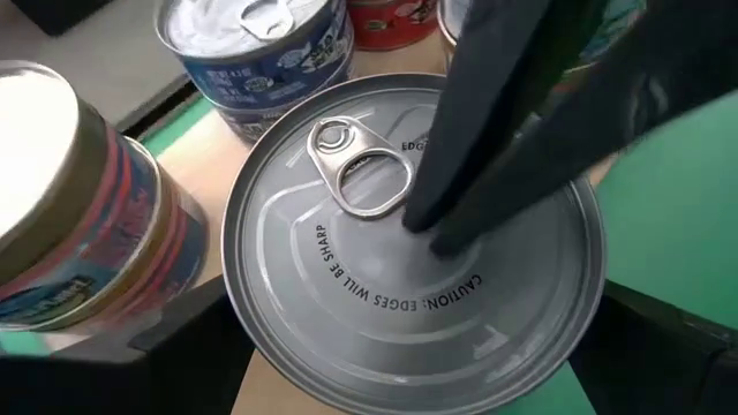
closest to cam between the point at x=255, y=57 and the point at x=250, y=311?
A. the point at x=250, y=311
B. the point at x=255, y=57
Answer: A
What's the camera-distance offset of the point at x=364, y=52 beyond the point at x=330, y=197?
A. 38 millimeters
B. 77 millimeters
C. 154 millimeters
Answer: C
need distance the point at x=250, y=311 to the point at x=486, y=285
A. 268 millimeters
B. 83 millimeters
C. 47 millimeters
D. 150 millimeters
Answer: C
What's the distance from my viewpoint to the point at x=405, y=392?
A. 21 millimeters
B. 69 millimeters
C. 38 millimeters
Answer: B
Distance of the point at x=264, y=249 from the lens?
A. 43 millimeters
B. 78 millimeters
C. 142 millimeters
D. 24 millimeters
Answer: B
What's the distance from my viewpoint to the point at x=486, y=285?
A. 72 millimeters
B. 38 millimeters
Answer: A
